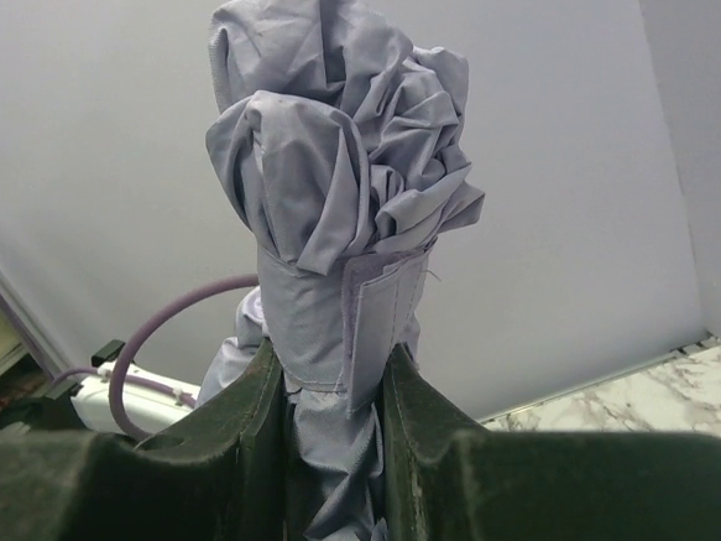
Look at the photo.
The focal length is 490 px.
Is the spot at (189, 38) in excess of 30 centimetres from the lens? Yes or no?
yes
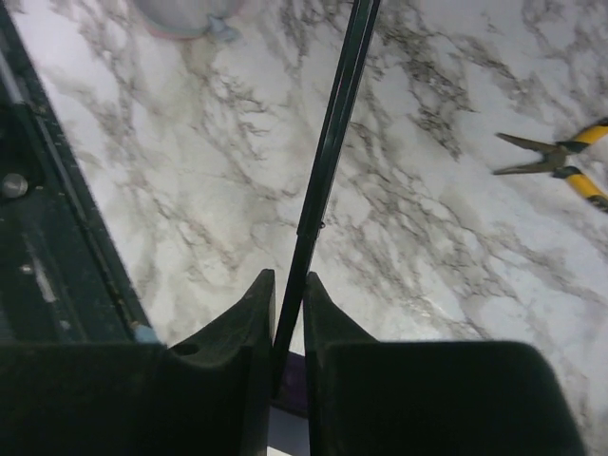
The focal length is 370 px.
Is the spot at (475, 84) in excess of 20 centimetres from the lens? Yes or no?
yes
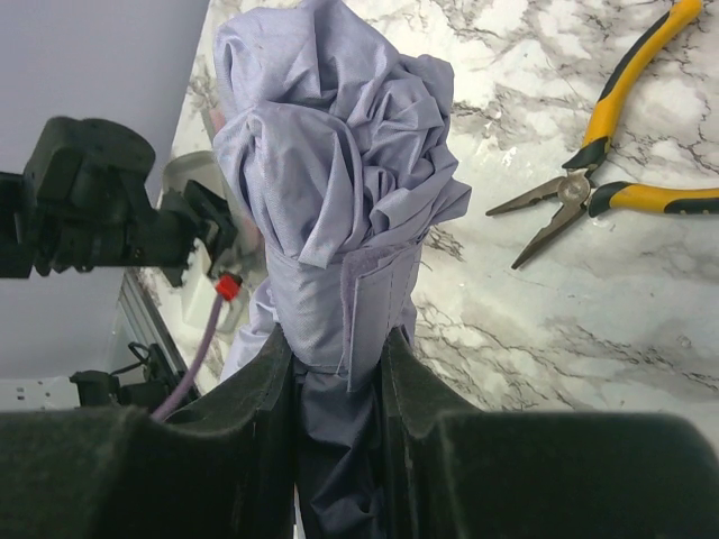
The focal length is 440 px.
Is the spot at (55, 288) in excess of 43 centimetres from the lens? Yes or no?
yes
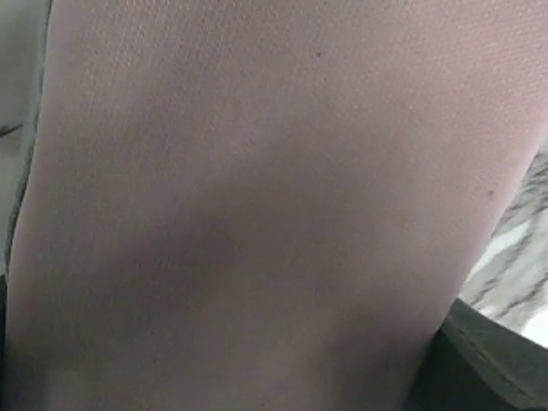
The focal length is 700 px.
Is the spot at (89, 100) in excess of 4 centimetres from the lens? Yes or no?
yes
